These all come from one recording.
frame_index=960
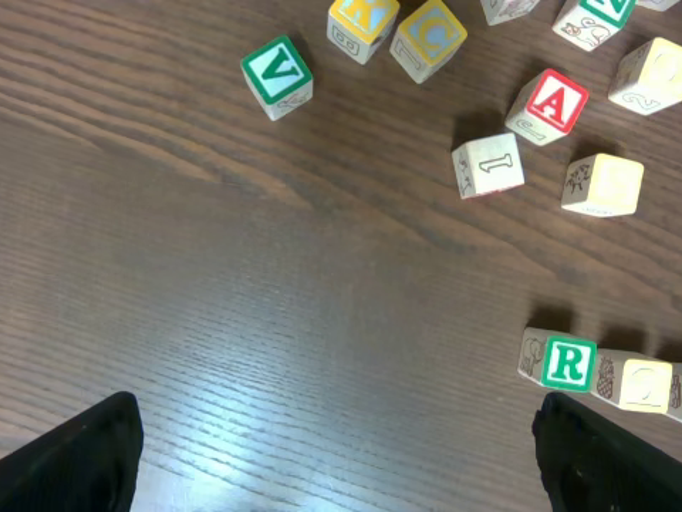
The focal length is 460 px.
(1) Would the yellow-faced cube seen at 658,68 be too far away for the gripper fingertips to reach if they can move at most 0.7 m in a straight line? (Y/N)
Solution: N
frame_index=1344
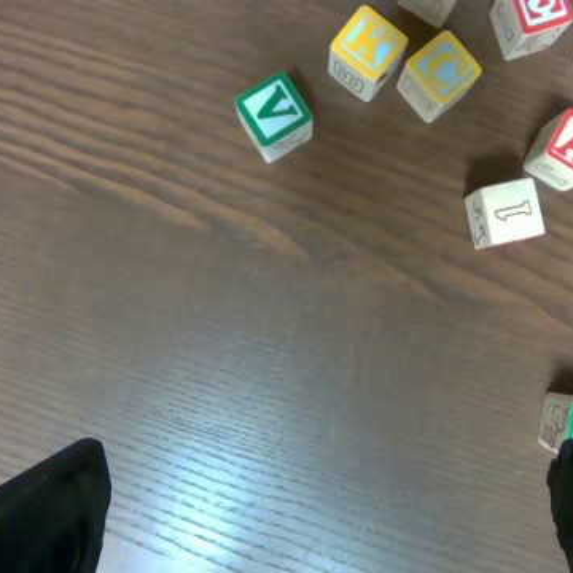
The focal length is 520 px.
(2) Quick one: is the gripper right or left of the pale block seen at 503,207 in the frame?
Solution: left
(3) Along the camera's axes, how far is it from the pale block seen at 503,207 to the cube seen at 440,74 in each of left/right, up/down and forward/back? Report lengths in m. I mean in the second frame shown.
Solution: left by 0.032 m, up by 0.069 m, forward by 0.001 m
